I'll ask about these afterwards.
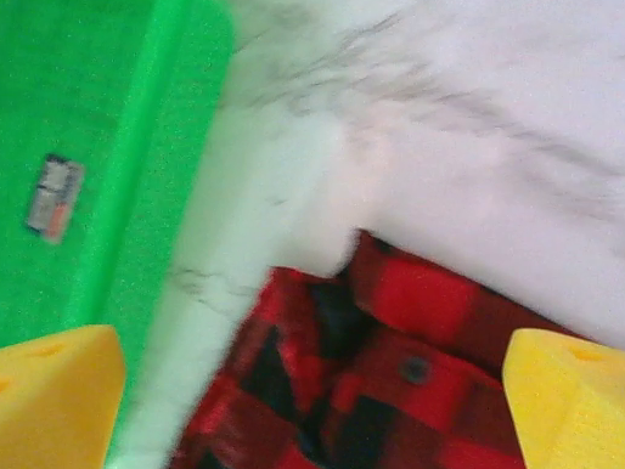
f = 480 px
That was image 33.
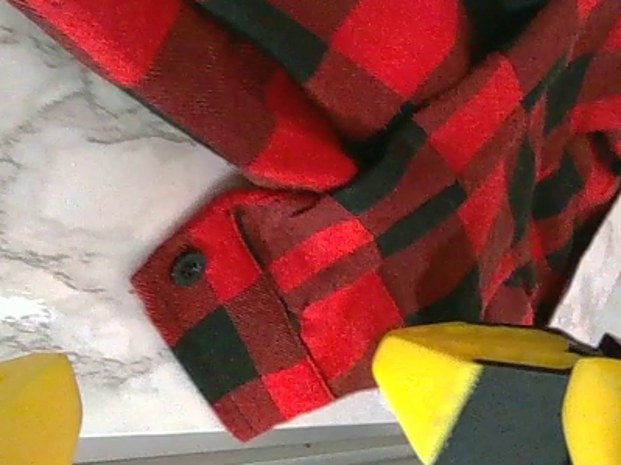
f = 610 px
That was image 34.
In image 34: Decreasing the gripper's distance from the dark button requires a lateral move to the left.
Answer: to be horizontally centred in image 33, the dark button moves left.
